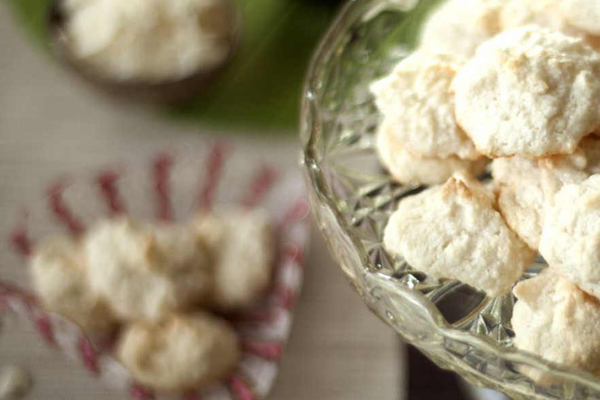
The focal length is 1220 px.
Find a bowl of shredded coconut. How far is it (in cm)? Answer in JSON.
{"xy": [142, 26], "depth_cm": 56.2}
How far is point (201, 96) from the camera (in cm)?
58.6
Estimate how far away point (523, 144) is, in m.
0.357
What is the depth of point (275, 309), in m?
0.511
